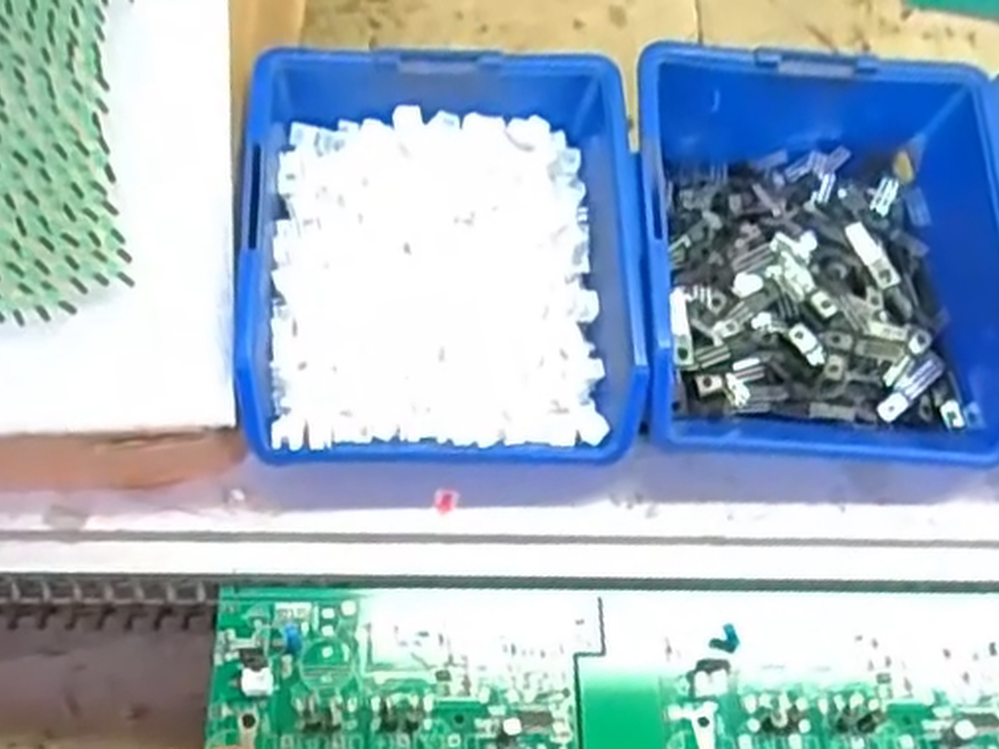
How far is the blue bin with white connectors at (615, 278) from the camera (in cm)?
34.8
